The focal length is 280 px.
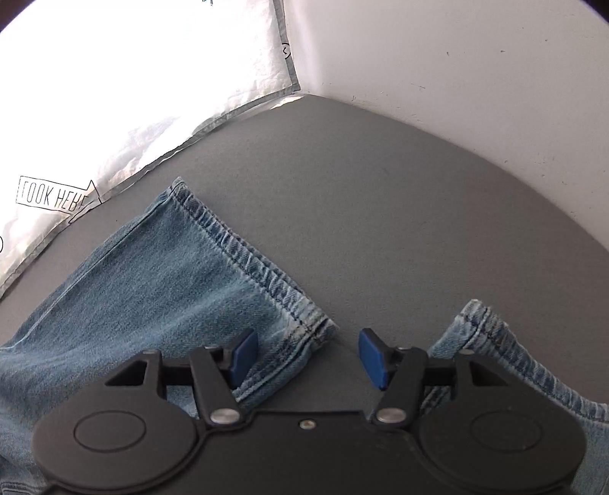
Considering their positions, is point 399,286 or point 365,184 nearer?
point 399,286

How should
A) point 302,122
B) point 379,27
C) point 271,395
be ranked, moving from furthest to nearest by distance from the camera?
point 302,122
point 379,27
point 271,395

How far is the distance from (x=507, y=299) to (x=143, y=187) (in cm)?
38.2

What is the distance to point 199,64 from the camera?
0.247 m

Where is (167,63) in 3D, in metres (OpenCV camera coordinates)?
(-0.158, -0.222, 0.221)

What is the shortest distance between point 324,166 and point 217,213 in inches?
4.70

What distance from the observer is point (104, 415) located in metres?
0.046

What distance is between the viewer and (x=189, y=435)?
47mm

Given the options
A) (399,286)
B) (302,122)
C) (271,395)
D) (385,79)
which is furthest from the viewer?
(302,122)

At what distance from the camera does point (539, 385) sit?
112 mm

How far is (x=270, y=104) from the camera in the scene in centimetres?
35.4

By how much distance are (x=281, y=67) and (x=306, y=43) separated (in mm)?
52

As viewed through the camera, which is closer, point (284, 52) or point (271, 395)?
point (271, 395)

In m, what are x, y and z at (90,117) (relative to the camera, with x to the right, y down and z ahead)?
(-0.240, -0.160, 0.203)

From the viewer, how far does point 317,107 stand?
36.2 centimetres

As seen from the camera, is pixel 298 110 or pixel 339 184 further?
pixel 298 110

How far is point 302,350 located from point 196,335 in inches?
2.50

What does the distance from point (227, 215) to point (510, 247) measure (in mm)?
254

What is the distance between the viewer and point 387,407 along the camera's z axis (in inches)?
2.30

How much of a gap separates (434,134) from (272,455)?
0.342 metres

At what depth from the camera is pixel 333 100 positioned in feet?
1.154

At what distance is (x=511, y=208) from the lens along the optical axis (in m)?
0.230

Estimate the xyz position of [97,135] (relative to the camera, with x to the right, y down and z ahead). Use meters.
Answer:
(-0.237, -0.143, 0.221)
